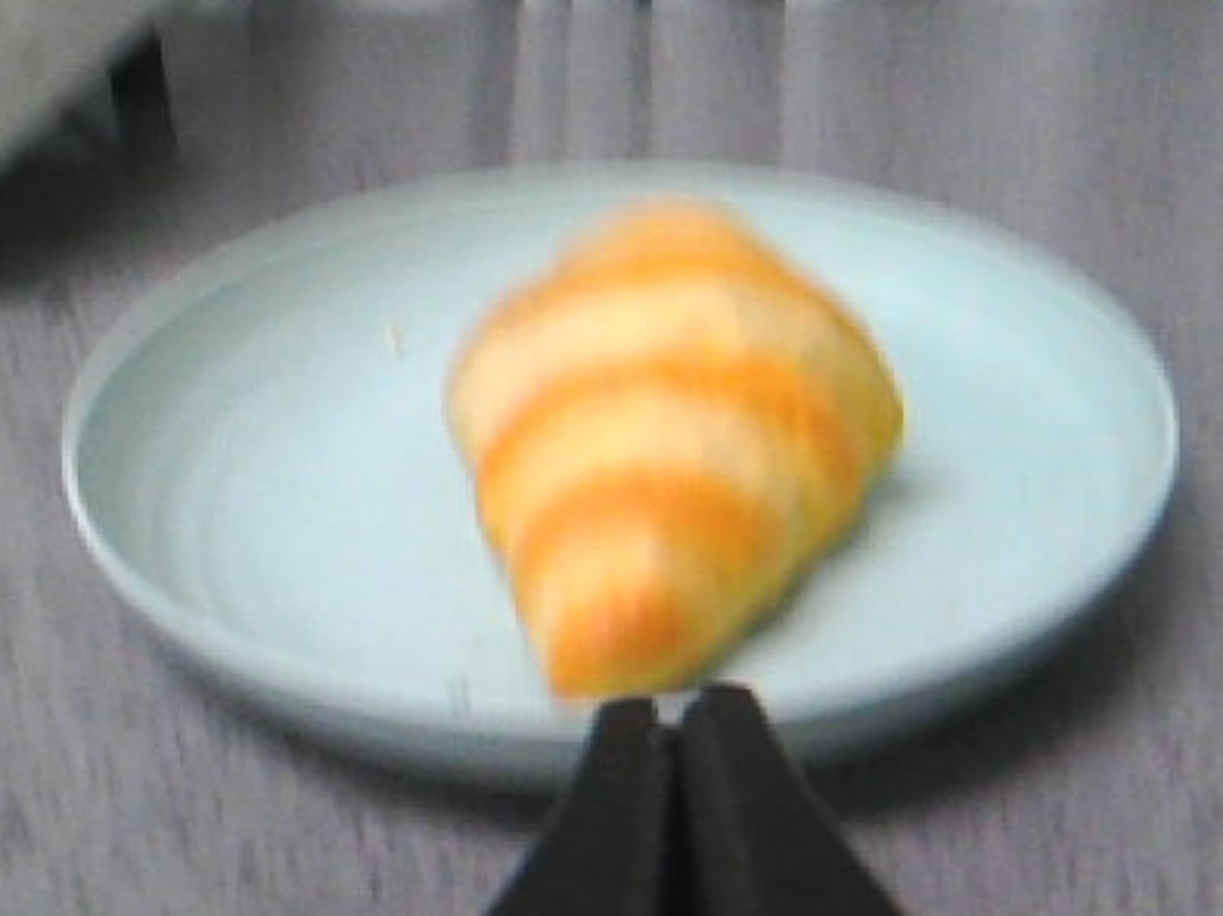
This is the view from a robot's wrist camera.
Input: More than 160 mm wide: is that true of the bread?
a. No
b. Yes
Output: a
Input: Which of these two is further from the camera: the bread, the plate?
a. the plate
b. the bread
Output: a
